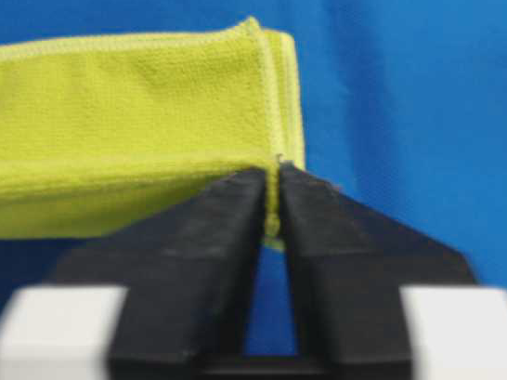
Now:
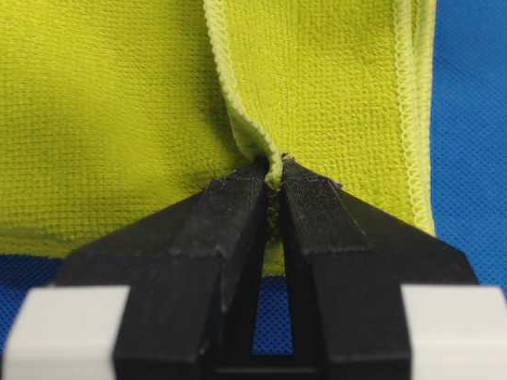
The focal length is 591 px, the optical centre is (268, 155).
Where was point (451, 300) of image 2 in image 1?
on the gripper
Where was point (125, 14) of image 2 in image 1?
out of view
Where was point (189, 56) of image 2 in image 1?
out of view
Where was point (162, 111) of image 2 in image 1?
out of view
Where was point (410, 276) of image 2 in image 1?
on the gripper
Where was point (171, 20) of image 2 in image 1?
out of view
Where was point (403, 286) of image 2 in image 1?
on the gripper
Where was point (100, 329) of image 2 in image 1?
on the gripper
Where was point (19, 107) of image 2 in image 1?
out of view
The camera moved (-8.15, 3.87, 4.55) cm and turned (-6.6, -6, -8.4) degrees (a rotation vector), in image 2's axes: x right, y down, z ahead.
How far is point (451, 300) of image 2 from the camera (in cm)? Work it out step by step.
Match in image 1: it moves with the camera, so can't triangulate
Depth: about 6.6 cm
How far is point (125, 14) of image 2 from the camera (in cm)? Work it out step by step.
Match in image 1: out of view, so can't triangulate
Depth: about 14.6 cm
